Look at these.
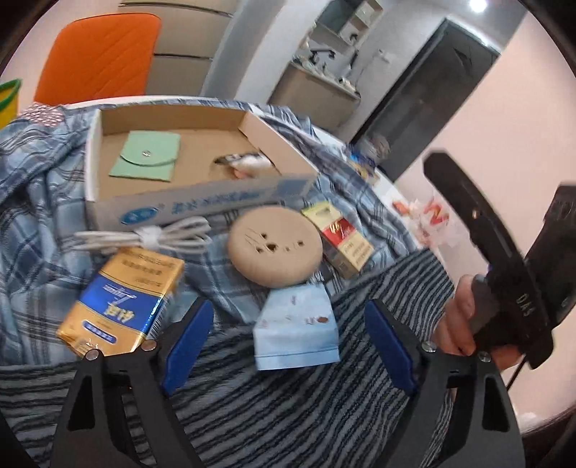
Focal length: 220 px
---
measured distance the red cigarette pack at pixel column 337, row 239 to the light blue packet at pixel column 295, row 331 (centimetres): 15.0
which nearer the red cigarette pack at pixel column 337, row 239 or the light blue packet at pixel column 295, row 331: light blue packet
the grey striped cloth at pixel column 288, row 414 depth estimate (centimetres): 9.2
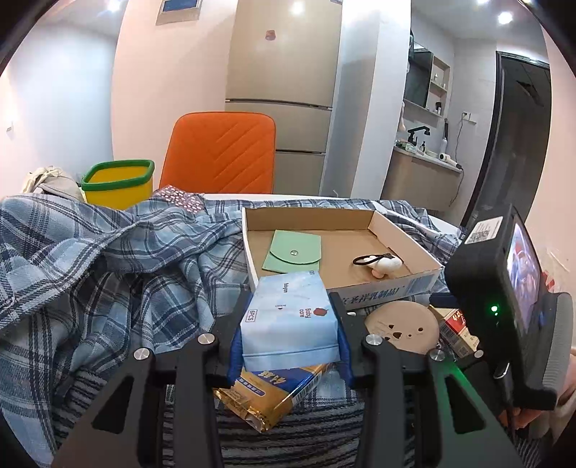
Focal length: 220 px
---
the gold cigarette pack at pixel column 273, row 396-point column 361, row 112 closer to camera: gold cigarette pack at pixel column 273, row 396
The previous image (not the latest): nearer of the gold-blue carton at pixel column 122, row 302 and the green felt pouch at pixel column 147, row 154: gold-blue carton
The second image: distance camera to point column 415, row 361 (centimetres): 6.3
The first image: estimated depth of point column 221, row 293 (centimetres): 16.1
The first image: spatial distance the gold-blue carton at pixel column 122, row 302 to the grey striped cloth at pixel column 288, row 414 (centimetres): 10.8
